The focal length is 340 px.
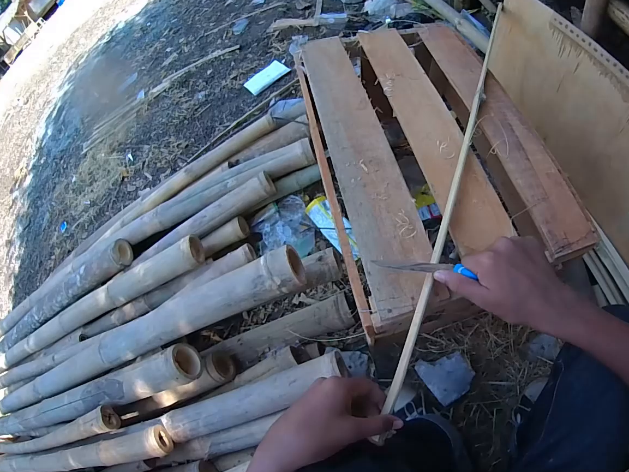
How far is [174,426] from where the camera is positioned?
0.596 meters

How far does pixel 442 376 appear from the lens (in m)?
0.617

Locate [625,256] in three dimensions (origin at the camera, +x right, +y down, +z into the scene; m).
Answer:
(0.712, 0.040, 0.526)

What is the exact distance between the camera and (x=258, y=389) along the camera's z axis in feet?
1.906

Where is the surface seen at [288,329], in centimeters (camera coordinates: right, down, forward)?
(-6.7, 22.0, 78.0)

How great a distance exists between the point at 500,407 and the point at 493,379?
0.078 metres

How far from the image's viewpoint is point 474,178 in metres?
0.425

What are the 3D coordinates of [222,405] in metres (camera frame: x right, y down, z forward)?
(-0.201, 0.331, 0.597)

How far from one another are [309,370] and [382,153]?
0.397 meters

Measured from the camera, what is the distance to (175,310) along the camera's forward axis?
0.626m

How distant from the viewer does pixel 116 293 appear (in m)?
0.886

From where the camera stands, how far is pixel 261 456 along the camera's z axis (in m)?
0.244

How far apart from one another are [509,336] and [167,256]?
846 mm

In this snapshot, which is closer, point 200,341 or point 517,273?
point 517,273

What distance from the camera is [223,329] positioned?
37.01 inches

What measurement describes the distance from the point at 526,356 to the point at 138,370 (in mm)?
859

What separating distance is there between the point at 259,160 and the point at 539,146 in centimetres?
71.7

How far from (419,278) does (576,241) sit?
239mm

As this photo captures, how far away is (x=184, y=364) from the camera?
0.640 metres
